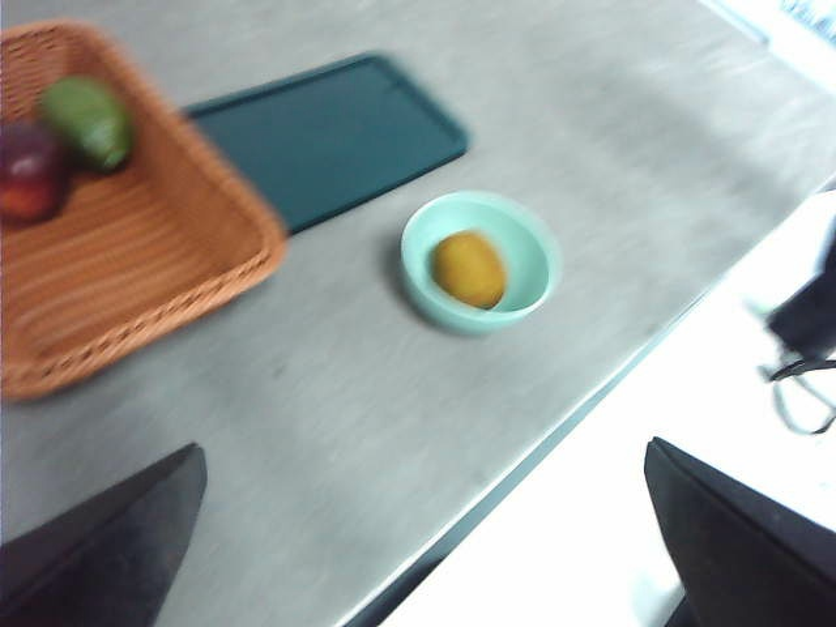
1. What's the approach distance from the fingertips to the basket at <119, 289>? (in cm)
28.7 cm
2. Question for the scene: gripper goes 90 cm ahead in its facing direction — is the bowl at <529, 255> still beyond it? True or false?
false
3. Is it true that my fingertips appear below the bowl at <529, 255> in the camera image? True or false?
true
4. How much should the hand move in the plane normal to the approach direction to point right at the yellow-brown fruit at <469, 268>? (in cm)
3.1 cm to the right, 5.5 cm down
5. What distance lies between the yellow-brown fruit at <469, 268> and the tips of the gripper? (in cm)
33.8 cm
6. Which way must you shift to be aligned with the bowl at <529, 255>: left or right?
right
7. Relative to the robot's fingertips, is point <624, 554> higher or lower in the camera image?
lower
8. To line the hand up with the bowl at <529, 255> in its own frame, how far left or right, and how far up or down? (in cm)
8.3 cm to the right, 5.5 cm down
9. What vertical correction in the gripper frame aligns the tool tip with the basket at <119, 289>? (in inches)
2.2 in down
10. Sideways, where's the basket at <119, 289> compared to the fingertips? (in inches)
8.4 in to the left
